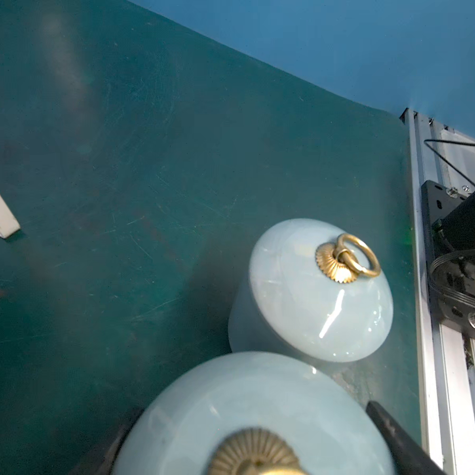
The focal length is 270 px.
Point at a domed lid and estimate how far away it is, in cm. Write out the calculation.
Position in the image: (333, 319)
Opposite edges: (252, 251), (389, 328)
Span in the image = √((389 - 252)² + (328 - 251)²) = 157 px
True span ≈ 6.9 cm
Distance = focal length × true span / span in the image = 270 × 6.9 / 157 = 11.9 cm
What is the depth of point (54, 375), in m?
0.141
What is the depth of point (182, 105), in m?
0.291
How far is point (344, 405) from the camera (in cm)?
7.3
